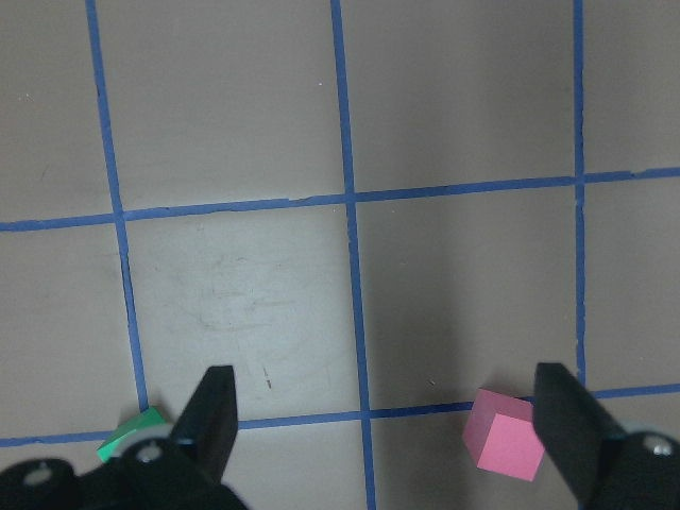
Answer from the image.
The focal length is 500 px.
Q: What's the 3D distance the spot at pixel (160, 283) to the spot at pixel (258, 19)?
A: 28 cm
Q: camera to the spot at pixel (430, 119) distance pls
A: 50 cm
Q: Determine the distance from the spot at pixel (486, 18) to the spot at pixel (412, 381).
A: 38 cm
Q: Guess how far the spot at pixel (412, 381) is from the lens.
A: 54 cm
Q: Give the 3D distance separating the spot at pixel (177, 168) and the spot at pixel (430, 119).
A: 26 cm
